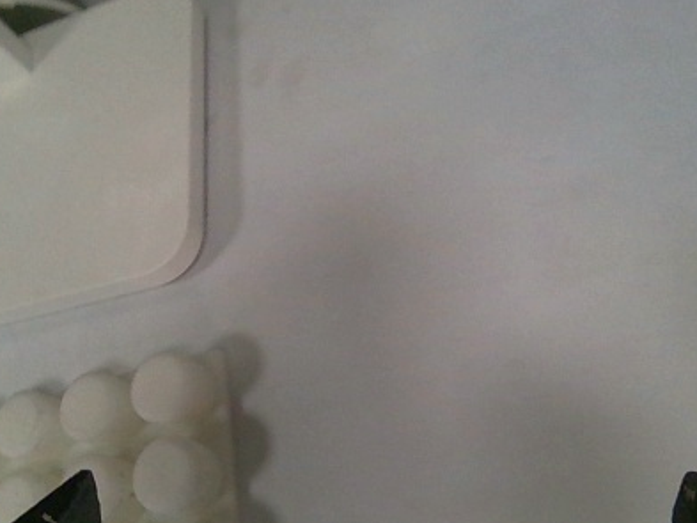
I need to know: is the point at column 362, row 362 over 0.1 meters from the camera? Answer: Yes
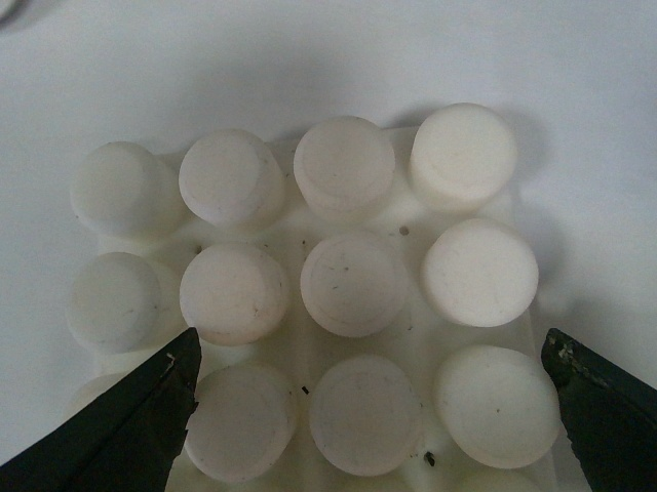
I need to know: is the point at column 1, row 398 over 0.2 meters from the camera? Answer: No
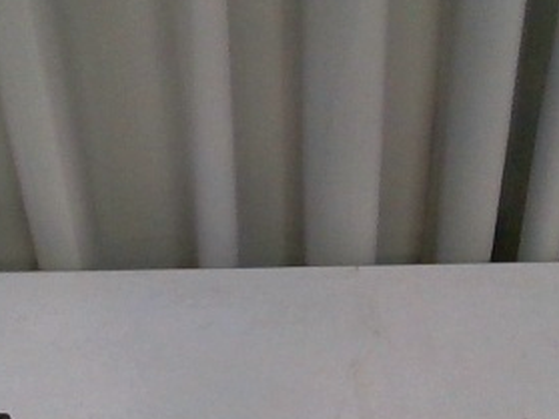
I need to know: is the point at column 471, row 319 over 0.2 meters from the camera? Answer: Yes
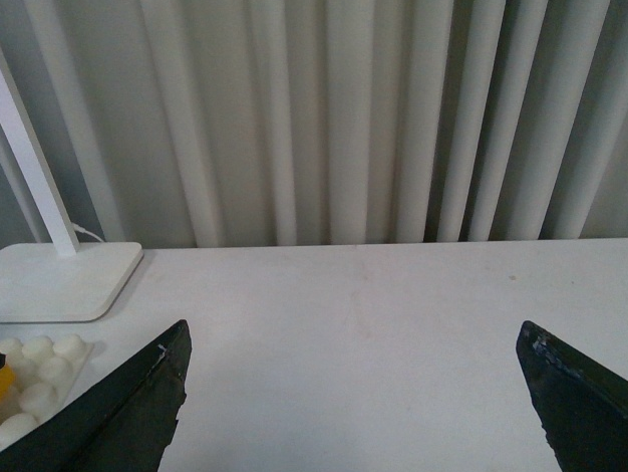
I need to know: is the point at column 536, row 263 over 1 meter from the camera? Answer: No
